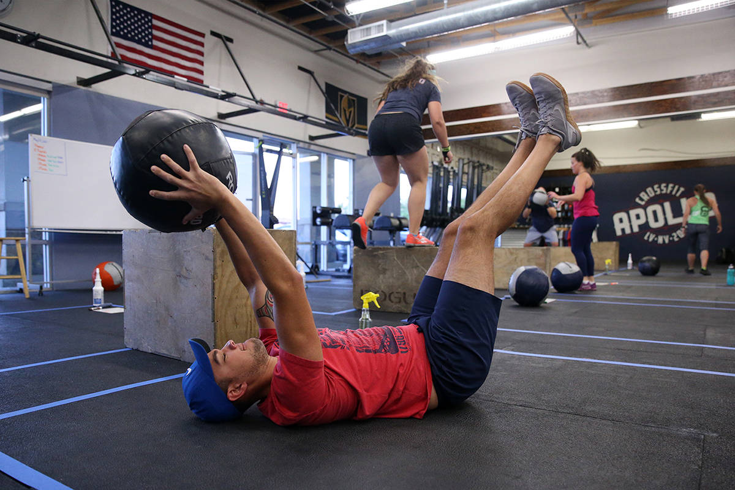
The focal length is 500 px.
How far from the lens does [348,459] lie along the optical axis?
130cm

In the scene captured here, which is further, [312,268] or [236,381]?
[312,268]

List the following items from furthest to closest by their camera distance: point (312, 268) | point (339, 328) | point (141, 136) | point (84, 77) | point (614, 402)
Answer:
point (312, 268), point (84, 77), point (339, 328), point (614, 402), point (141, 136)

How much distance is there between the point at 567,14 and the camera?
8.48m

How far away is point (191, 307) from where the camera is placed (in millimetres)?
2383

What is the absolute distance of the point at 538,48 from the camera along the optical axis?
9945 mm

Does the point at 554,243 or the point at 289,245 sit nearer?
the point at 289,245

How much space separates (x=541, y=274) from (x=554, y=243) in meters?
2.82

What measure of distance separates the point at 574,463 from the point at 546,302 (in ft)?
12.5

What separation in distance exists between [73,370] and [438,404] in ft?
5.48

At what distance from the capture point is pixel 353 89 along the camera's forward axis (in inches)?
440

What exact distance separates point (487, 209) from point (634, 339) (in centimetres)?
189

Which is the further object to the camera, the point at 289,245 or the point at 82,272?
the point at 82,272

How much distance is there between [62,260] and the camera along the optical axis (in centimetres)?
629

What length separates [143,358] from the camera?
2.50 m

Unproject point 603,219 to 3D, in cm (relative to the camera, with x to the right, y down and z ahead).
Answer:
(691, -74, 1452)

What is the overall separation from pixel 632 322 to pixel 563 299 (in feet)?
5.13

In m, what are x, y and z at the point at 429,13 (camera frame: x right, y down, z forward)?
(0.94, -3.53, 7.57)

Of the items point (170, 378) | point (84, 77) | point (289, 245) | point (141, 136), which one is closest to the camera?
point (141, 136)

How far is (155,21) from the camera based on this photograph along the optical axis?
7.05m

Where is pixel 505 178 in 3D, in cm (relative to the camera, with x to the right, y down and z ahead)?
(57, -27, 204)

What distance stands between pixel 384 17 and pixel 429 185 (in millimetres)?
5330

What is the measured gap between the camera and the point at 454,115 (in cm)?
1089
